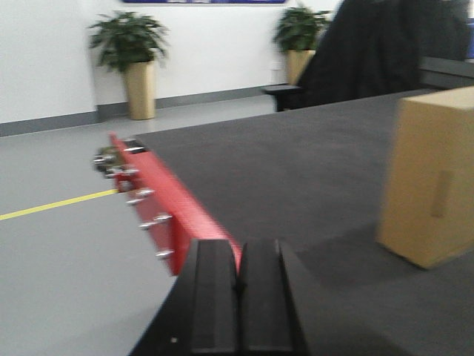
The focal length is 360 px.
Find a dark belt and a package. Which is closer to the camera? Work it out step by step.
Dark belt: at (297, 163), depth ≈ 65.4 cm
Package: at (433, 186), depth ≈ 34.0 cm
Compare the depths: 34.0 < 65.4
Closer to the camera: package
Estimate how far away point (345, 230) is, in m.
0.451
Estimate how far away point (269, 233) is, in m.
0.444
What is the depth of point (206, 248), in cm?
11.1
